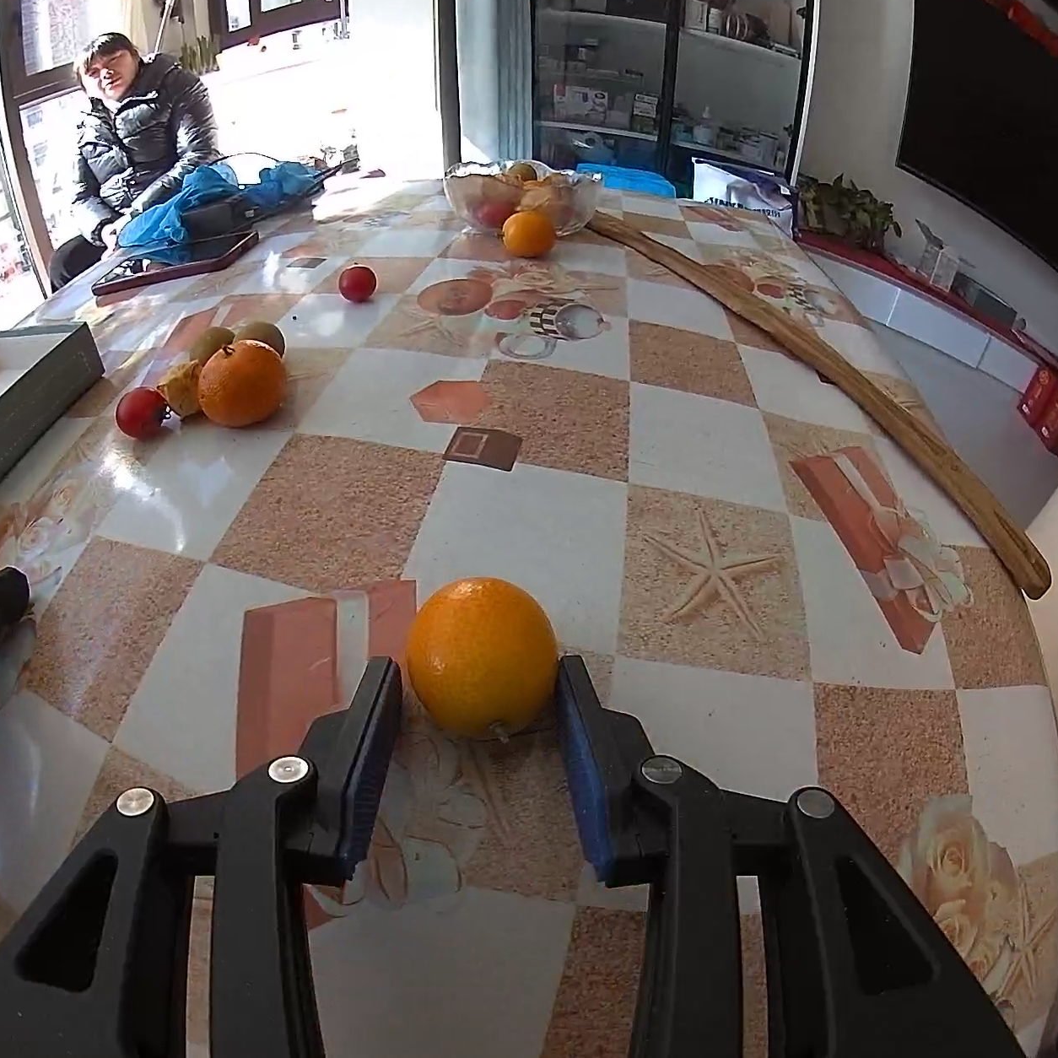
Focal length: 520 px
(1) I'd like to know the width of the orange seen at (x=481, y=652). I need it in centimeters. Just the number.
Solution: 3.2
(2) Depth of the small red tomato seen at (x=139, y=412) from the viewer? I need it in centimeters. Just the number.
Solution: 18.5
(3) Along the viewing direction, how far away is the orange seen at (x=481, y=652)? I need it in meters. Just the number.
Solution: 0.102
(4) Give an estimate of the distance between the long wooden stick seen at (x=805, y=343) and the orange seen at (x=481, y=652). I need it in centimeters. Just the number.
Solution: 25.3
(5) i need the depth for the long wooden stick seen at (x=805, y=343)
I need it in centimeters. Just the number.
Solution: 22.8
